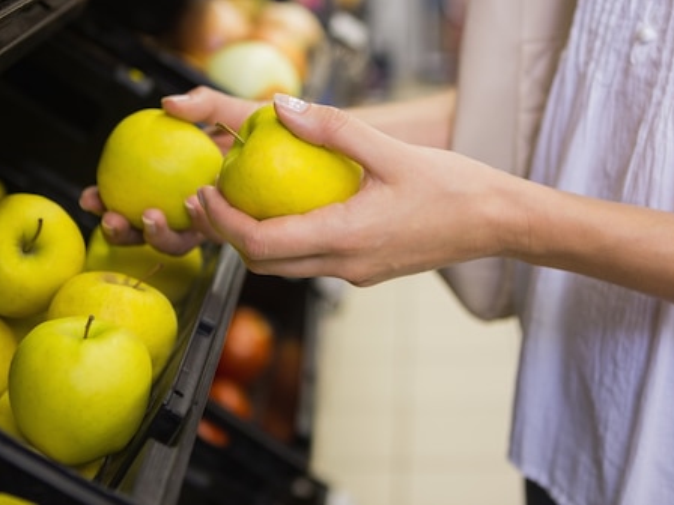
Comparing the yellow-green apple near <80, 388> and the beige leather handbag near <509, 66>, the smaller distance from the camera belongs to the yellow-green apple.
In this image, the spot at pixel <208, 157> is behind the spot at pixel <130, 352> by roughly 0.142 metres.
In camera coordinates, the spot at pixel <375, 247> has a depth of 0.870 metres.
The camera sees the spot at pixel <379, 265> at a depth of 0.881 metres.
Straight-line distance, the beige leather handbag near <509, 66> to the yellow-green apple near <80, 388>: 0.405 metres.
As the crow flies, the spot at pixel <208, 157> to the spot at pixel <379, 265> is 0.172 metres.
